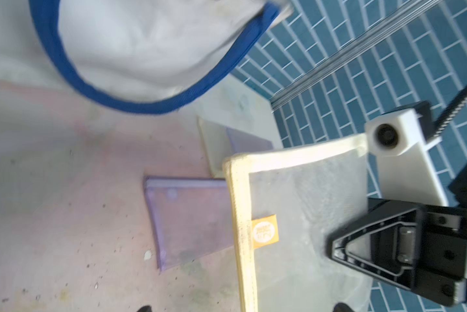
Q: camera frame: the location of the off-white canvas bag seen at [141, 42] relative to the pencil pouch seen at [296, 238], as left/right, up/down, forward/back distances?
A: 122mm to the left, 146mm up, 29mm forward
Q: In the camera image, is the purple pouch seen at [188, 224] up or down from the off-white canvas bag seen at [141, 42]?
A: down
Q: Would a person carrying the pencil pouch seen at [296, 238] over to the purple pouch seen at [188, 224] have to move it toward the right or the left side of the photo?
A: left
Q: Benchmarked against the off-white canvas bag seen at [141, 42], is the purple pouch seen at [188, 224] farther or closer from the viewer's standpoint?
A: farther
